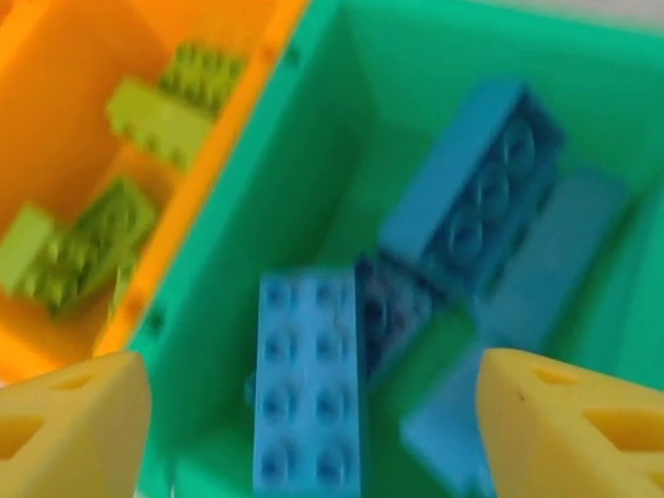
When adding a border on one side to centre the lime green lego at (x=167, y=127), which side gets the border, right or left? left
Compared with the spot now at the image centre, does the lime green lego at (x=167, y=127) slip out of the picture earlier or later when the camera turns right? earlier
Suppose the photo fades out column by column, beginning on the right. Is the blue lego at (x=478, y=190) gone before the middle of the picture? yes
